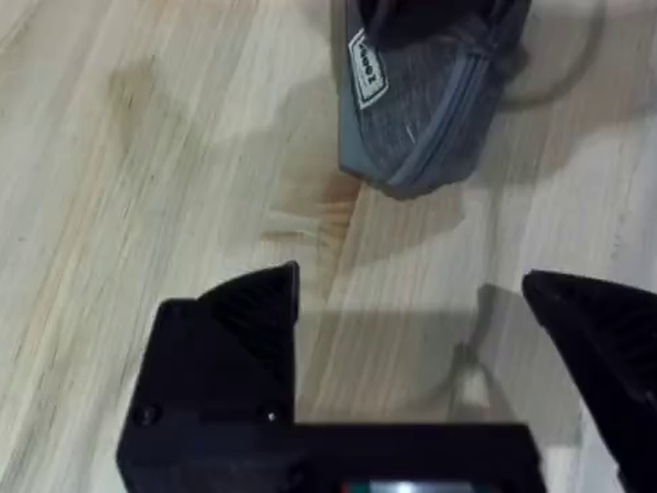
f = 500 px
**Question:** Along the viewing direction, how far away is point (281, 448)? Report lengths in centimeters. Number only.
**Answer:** 10.7

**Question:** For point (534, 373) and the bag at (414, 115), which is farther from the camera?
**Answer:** point (534, 373)

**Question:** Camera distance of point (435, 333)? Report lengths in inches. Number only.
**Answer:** 10.5

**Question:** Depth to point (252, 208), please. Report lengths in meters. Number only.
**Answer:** 0.282

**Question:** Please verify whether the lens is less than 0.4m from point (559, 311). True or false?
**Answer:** True.

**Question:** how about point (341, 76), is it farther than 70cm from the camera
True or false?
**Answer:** False.

